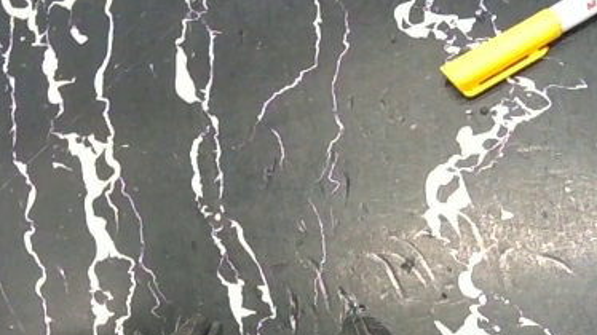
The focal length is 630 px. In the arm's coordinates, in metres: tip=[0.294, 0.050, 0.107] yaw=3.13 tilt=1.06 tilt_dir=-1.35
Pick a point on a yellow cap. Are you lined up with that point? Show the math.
Yellow cap: pixel (508, 53)
Spot straight below the gripper: (360, 323)
Gap right in the image ~ 0.058 m
Gap up in the image ~ 0.095 m
Image right, in the arm's axes = (cos(yaw), sin(yaw)) = (cos(3.13), sin(3.13)) = (-1.000, 0.012)
Image up, in the arm's axes = (-sin(yaw), cos(yaw)) = (-0.012, -1.000)
Move = gap right * image right + gap up * image up = 0.058 * (-1.000, 0.012) + 0.095 * (-0.012, -1.000) = (-0.059, -0.094) m
Target = tip + move = (0.294, 0.050) + (-0.059, -0.094) = (0.235, -0.044) m
Distance to move = sqrt((-0.059)**2 + (-0.094)**2) = 0.111 m
Lined up (within 0.02 m)? 0.111 >= 0.02, so no
